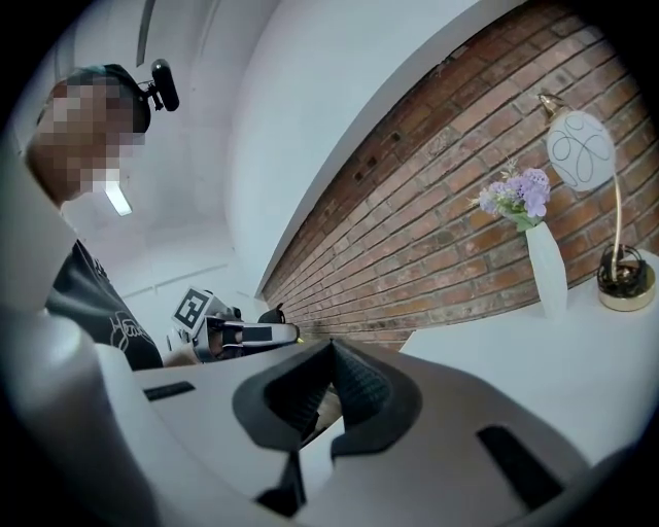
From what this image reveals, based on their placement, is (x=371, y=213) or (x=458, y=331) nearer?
(x=458, y=331)

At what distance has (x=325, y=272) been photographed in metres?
0.898

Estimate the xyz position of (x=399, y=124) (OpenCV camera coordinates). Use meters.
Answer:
(0.220, -0.451, 0.381)

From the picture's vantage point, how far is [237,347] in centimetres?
18.3

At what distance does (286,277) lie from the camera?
1381mm

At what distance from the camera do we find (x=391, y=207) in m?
0.502

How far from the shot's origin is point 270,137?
701 millimetres

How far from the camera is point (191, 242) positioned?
7.233 feet

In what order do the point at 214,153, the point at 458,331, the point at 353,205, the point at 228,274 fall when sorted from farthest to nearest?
1. the point at 228,274
2. the point at 214,153
3. the point at 353,205
4. the point at 458,331

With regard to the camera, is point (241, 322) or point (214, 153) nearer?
point (241, 322)

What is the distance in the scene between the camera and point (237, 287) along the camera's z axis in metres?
2.321

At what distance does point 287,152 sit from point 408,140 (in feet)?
1.689

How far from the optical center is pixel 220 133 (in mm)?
1306

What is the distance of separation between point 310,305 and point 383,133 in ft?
3.677

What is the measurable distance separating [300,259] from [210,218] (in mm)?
2691

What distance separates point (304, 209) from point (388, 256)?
449mm

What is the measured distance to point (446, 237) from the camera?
395mm

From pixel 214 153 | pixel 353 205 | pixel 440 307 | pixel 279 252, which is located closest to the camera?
pixel 440 307

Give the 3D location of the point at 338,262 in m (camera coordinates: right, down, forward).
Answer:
(0.037, 0.001, 0.793)

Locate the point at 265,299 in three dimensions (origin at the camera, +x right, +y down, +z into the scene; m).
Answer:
(-1.057, 0.583, 2.357)

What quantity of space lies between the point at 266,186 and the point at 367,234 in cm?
70.8

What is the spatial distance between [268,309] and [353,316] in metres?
1.986
